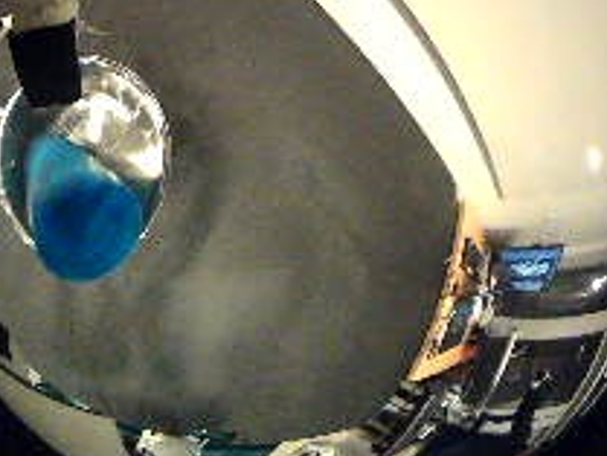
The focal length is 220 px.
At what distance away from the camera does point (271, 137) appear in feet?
1.00

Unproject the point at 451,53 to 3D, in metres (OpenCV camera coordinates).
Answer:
(0.373, -0.366, 0.330)

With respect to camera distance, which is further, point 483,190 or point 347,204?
point 483,190

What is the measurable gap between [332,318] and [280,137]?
1.104 ft

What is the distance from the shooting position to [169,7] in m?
0.17

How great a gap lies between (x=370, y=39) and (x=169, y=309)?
2.220ft

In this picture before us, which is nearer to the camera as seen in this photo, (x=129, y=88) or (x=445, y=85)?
(x=129, y=88)

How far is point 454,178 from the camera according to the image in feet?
2.30

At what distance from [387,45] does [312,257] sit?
0.52 metres

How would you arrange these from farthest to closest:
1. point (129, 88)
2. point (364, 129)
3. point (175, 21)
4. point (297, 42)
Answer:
point (364, 129)
point (297, 42)
point (175, 21)
point (129, 88)

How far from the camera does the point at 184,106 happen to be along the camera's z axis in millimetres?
228

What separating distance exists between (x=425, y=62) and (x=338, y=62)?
9.64 inches

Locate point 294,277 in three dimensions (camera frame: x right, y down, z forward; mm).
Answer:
(-13, 79, 361)

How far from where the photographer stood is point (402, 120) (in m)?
0.49

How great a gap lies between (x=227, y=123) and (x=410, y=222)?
0.48 m

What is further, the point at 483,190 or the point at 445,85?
the point at 483,190

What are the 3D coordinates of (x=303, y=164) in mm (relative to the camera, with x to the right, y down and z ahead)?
(1, -101, 341)

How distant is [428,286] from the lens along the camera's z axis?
2.019ft

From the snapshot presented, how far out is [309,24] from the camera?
303 mm

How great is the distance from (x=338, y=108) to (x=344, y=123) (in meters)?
0.03

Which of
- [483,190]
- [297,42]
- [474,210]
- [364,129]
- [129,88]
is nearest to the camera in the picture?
[129,88]

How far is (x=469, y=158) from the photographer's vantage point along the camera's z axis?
60.4cm

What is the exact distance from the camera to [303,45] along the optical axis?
0.30 m
